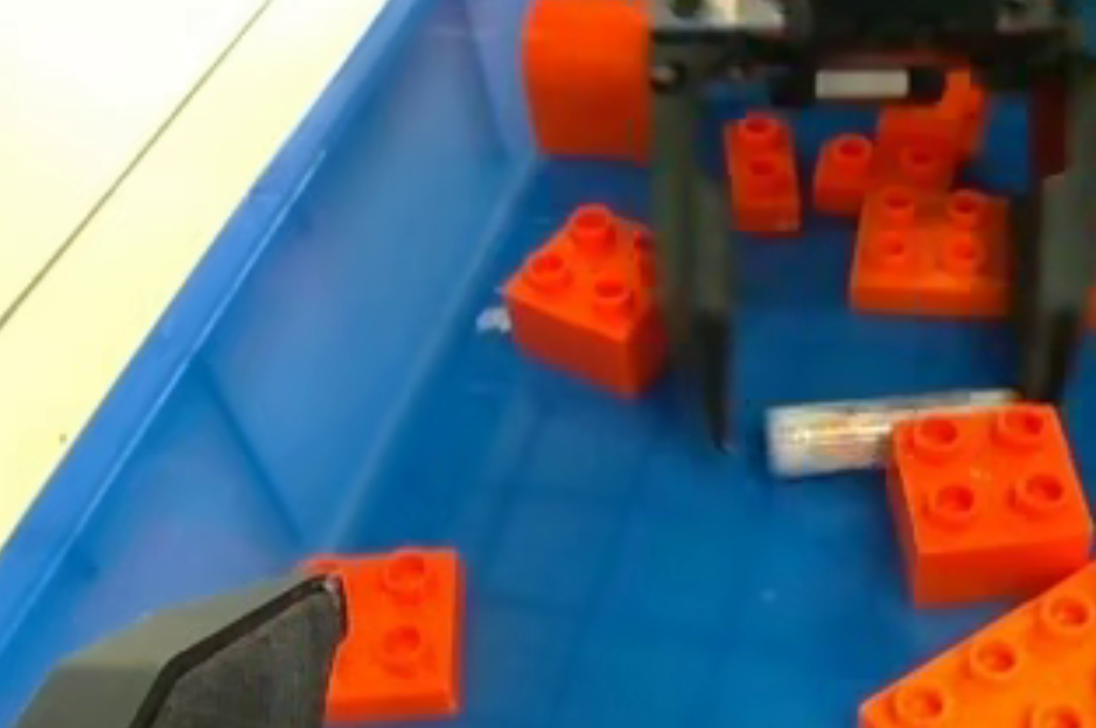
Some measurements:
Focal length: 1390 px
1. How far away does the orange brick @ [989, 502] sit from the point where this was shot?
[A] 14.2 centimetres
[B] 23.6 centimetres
[B]
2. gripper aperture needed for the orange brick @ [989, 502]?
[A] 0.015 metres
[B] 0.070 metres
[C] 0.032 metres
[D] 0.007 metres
[C]
